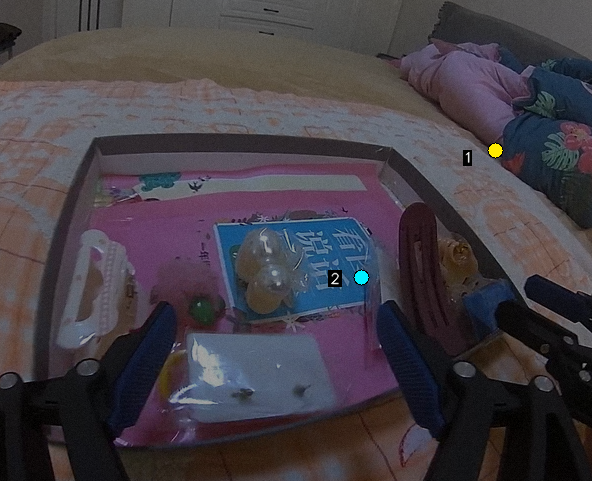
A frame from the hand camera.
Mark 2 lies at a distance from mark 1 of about 69.6 centimetres.
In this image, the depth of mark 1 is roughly 65.5 centimetres.
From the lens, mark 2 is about 21.6 centimetres away.
